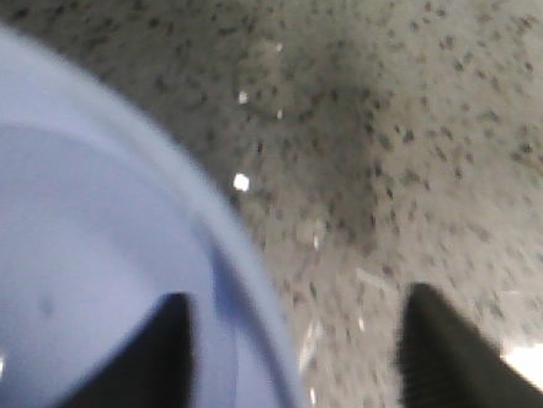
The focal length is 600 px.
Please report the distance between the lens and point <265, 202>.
15 centimetres
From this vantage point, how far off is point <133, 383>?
9 centimetres
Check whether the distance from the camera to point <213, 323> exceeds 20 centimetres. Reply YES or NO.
NO
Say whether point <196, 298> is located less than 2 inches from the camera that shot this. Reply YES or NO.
NO
